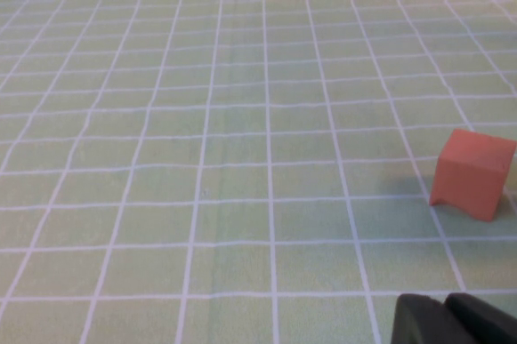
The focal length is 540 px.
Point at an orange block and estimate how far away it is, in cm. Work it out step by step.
Location: (472, 173)
Edge pixels: (460, 209), (483, 134)
Size in pixels = sqrt((483 - 460)^2 + (209 - 134)^2) = 78 px
Actual size ≈ 4.7 cm
Distance from the camera = focal length * actual size / size in pixels = 540 * 4.7 / 78 = 32.5 cm
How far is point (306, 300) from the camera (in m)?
0.289
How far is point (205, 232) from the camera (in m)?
0.336
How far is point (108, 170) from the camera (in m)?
0.396
